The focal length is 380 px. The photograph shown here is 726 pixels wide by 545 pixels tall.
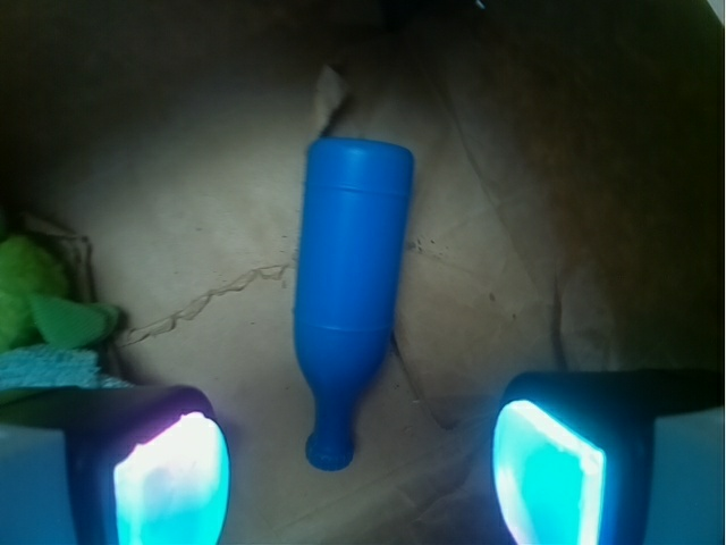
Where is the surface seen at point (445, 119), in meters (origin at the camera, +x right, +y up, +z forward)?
(0.038, 0.060, 0.140)

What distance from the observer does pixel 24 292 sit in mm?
109

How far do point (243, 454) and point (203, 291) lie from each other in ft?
0.206

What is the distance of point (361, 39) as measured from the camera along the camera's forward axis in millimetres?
137

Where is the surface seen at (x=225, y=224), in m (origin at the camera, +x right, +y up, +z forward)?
(-0.046, 0.020, 0.143)

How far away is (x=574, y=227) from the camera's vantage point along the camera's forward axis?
0.128 metres

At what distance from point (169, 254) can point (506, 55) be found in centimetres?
14.1

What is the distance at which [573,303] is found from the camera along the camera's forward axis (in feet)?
0.432

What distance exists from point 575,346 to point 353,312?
8.5 cm

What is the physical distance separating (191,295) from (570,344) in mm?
142

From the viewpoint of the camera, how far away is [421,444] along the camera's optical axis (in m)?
0.136

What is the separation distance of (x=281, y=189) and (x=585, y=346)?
0.126 metres

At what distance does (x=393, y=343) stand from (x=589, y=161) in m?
0.090

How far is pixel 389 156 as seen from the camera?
106mm

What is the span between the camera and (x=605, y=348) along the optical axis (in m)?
0.126

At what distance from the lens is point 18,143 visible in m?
0.126

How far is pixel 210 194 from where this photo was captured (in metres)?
0.143

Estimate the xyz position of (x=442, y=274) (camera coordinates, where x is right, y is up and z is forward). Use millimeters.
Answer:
(37, 1, 142)
